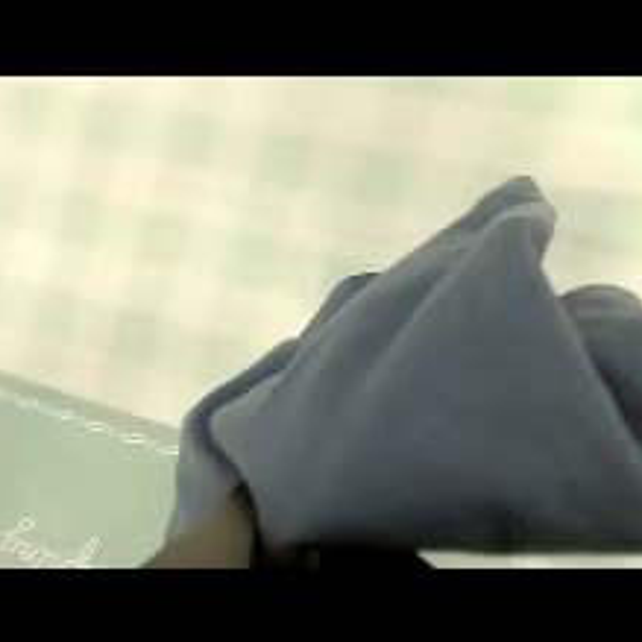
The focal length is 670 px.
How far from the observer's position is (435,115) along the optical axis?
490 mm

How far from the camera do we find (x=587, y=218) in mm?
462

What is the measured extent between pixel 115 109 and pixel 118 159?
0.135 feet

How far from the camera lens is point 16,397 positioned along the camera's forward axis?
565 mm

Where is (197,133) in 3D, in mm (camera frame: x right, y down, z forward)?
(-98, -149, 537)

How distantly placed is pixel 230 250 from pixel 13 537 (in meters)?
0.314

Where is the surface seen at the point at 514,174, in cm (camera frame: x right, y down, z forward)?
(13.1, -10.0, 47.5)

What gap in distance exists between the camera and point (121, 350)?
0.542 meters

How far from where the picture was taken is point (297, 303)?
20.01 inches

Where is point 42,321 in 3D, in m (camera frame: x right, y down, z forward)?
(-0.237, 0.000, 0.561)

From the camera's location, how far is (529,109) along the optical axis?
0.474 meters

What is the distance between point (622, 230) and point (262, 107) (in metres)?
0.271

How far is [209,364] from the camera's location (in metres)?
0.522

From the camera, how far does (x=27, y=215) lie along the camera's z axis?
0.571 meters

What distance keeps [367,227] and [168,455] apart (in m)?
0.237

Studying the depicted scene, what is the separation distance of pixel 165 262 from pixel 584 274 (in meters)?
0.309

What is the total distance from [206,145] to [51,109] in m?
0.150

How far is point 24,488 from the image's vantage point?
0.558 m
